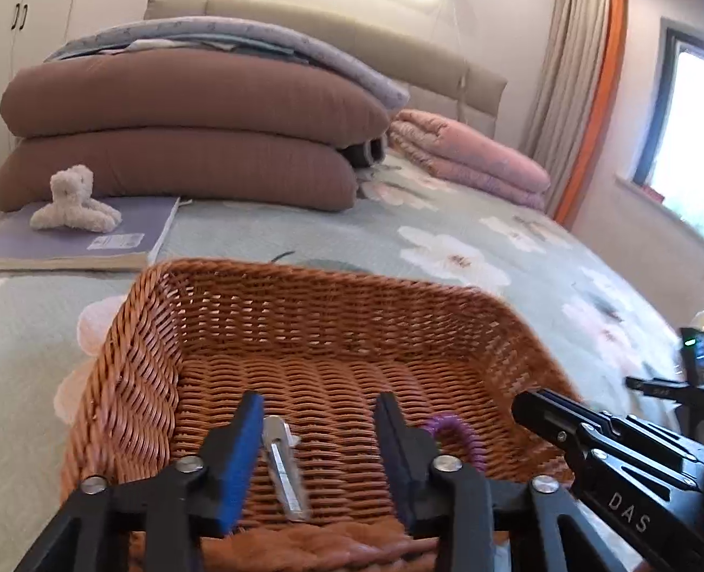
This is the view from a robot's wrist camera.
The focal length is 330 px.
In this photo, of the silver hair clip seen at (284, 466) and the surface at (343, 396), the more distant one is the surface at (343, 396).
